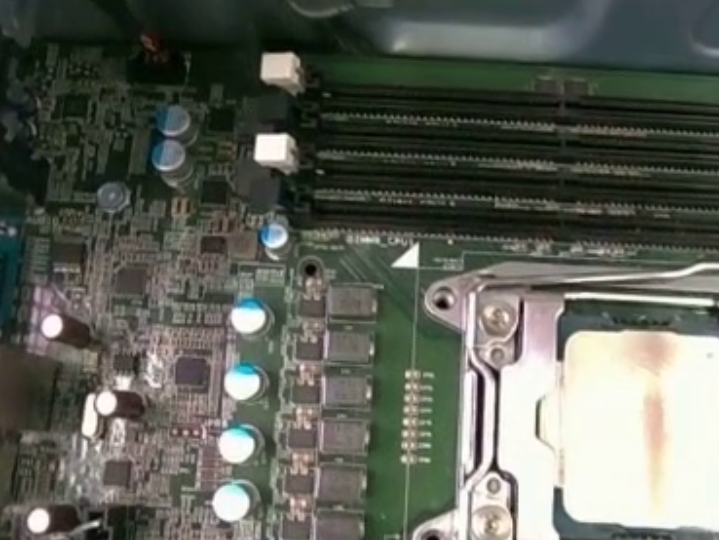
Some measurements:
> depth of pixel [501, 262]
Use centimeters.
18.5 centimeters
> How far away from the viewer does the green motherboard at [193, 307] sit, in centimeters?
18.7 centimeters
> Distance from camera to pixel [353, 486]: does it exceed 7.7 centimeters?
Yes
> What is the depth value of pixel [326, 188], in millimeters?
190 millimeters
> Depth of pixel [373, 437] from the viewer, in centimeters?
17.8 centimeters
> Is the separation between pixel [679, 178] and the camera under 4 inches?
No
